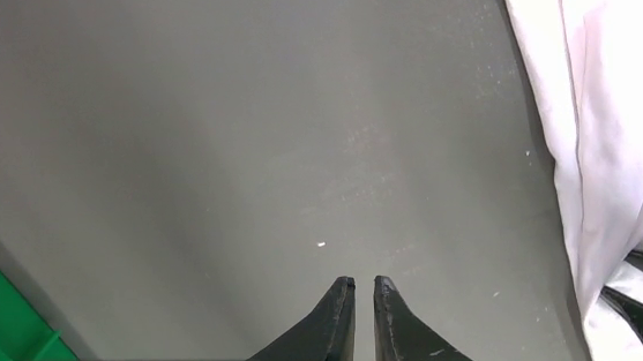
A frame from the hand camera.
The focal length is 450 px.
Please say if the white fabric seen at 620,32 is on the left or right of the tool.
right
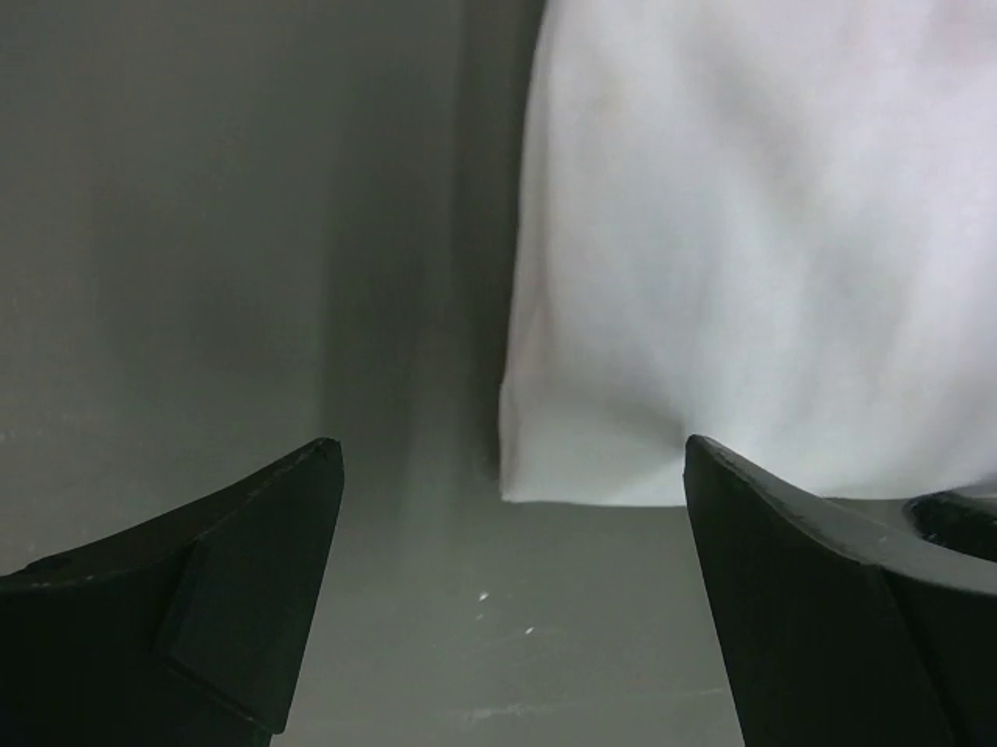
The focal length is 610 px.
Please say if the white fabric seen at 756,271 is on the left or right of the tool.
right
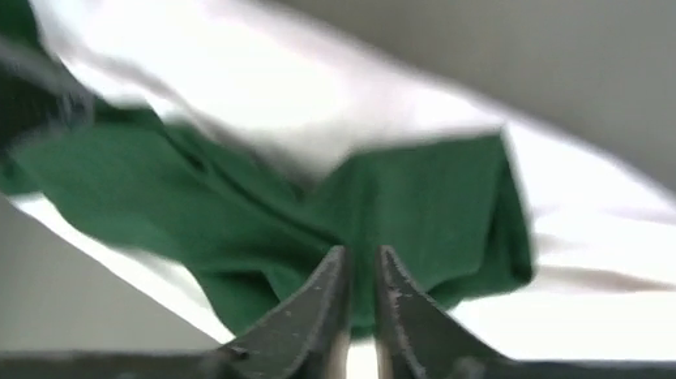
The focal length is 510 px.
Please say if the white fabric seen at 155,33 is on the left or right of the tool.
left
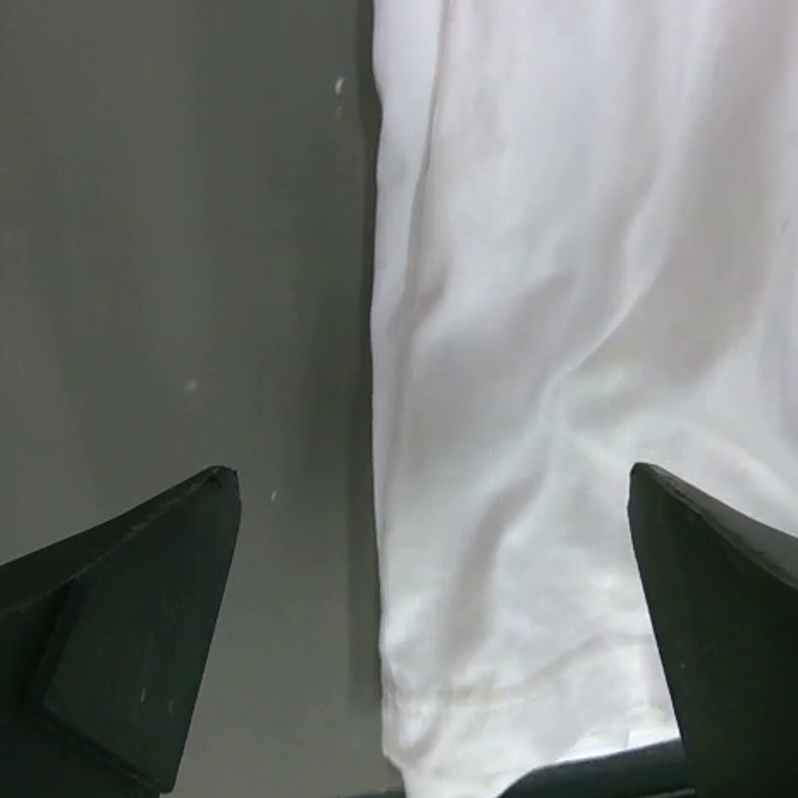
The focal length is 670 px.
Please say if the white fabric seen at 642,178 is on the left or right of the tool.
right
